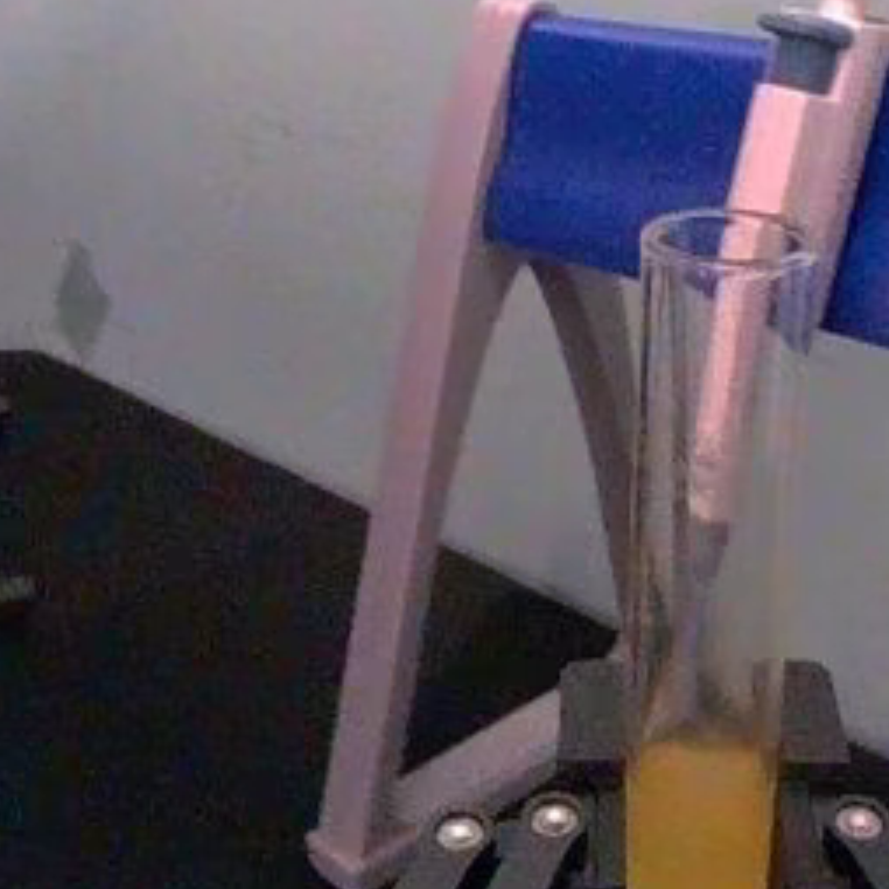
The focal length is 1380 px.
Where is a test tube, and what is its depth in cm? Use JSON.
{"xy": [729, 316], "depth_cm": 12.2}
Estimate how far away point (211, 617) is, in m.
0.591
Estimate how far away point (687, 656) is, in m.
0.133
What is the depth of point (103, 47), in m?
0.789
